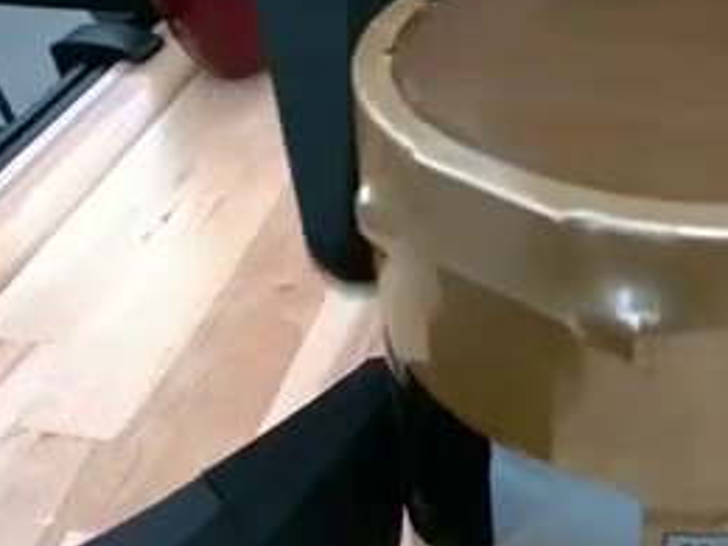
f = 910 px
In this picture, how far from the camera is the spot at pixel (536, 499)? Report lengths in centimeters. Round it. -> 7 centimeters
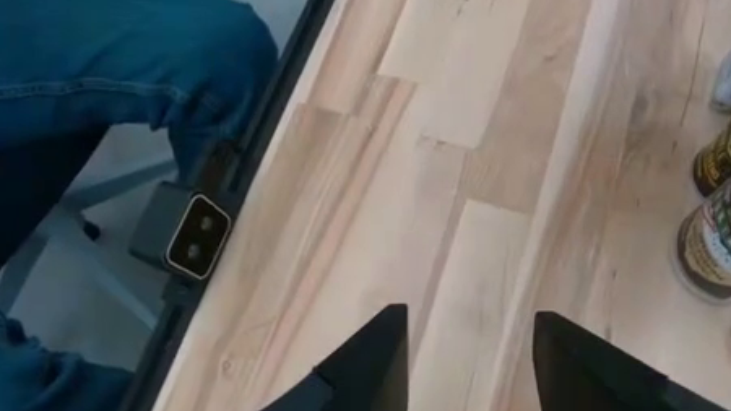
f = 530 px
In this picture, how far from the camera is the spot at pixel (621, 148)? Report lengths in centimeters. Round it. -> 33 centimeters
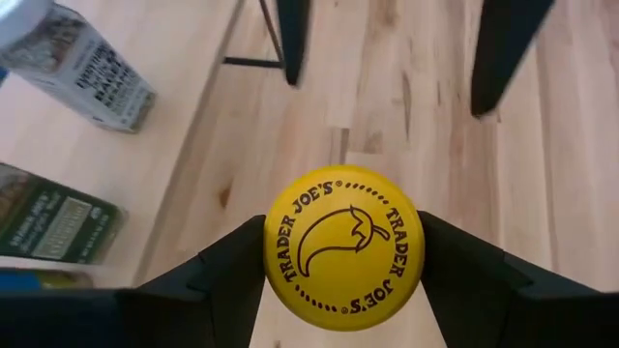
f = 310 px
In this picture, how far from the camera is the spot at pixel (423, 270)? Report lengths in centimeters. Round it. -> 9 centimeters
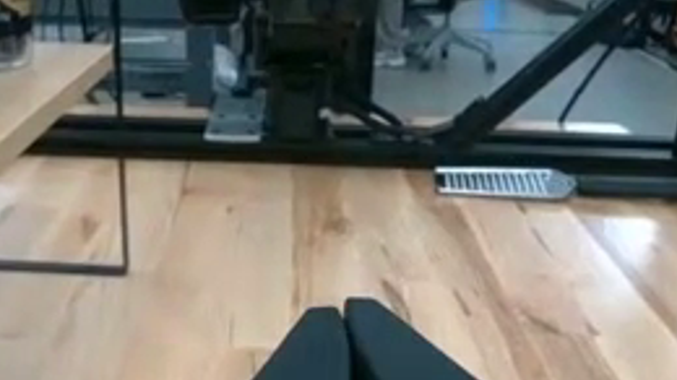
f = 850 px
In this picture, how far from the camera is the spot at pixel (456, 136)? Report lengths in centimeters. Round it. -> 79 centimeters
